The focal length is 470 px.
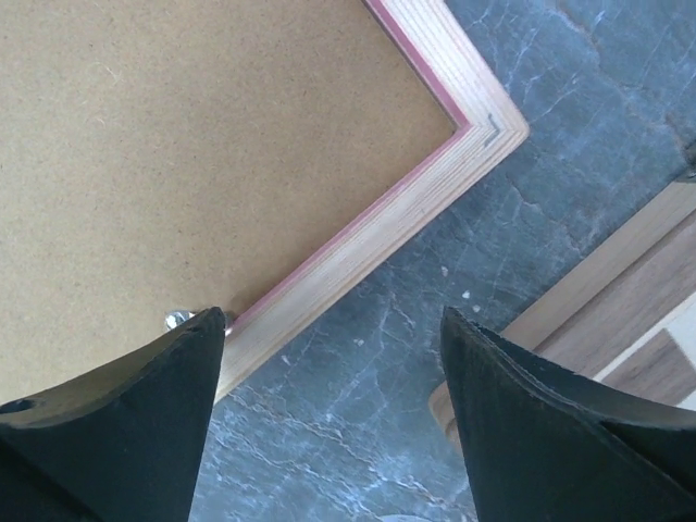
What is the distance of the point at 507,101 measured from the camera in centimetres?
14.9

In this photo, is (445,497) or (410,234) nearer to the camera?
(410,234)

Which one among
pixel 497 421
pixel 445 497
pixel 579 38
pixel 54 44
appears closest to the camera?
pixel 497 421

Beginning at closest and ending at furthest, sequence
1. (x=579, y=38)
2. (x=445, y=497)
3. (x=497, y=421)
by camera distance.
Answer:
(x=497, y=421), (x=579, y=38), (x=445, y=497)

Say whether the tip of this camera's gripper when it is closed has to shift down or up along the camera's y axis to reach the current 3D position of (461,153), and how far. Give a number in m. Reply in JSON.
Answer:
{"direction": "up", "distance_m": 0.052}

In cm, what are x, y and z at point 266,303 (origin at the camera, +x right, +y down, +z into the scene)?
(-2.7, 1.4, 15.7)

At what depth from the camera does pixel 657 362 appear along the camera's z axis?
17.1 centimetres

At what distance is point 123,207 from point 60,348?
0.055 meters

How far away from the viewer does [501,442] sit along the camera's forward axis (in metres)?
0.097

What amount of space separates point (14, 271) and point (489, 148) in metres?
0.162

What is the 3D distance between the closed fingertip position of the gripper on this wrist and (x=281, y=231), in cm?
3.5

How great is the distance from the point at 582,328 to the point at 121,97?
171 mm

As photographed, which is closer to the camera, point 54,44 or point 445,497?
point 54,44

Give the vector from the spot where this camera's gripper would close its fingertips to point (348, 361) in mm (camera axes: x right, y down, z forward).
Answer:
(6, 21, 32)

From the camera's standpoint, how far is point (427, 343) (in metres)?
0.184

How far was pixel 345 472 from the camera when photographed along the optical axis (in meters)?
0.192

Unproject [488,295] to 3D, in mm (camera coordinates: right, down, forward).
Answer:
(54, 13, 183)

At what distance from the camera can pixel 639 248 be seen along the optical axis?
0.167 metres

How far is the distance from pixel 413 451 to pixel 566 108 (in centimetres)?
14.6

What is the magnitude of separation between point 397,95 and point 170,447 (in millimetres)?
124

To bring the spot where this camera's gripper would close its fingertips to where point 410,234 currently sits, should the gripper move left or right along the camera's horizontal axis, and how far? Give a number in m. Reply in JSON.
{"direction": "right", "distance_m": 0.026}

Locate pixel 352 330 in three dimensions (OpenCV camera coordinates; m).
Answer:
(0.002, 0.026, 0.179)

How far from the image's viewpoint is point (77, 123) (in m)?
0.146

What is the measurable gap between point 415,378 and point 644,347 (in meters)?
0.082

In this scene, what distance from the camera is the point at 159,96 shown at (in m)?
0.148

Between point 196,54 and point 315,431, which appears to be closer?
point 196,54

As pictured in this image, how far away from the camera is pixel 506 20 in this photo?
16.2cm
